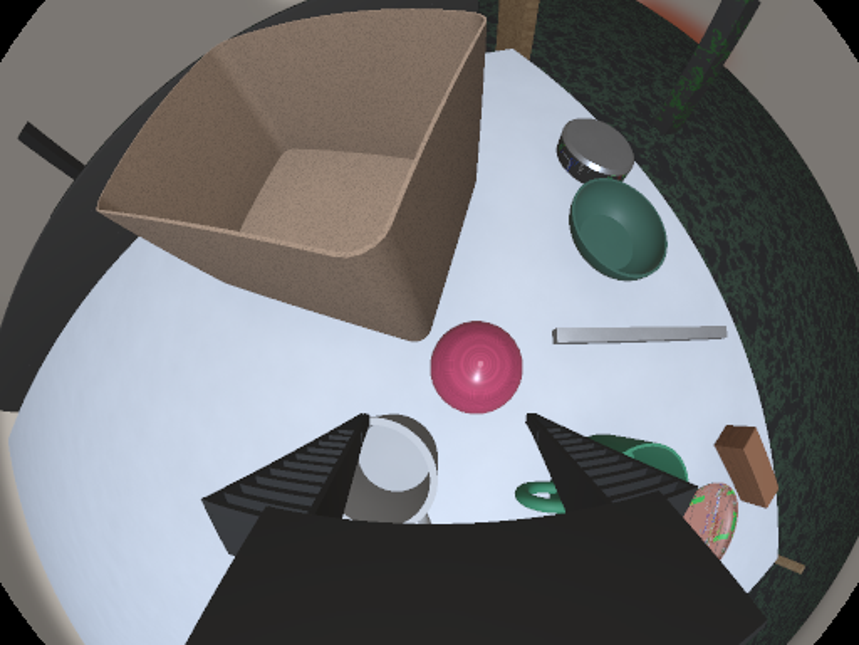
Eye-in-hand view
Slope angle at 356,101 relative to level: 90°
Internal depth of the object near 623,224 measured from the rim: 3.5 cm
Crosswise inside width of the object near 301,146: 18.2 cm
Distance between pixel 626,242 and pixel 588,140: 11.3 cm
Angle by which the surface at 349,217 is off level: 0°
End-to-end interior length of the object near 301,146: 24.1 cm
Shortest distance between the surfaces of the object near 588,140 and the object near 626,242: 1.1 cm
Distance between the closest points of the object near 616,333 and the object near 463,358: 4.2 cm
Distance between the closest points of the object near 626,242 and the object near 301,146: 9.0 cm
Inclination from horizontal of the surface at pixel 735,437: 90°
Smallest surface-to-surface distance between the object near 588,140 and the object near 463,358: 19.0 cm
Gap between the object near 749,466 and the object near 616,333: 9.4 cm
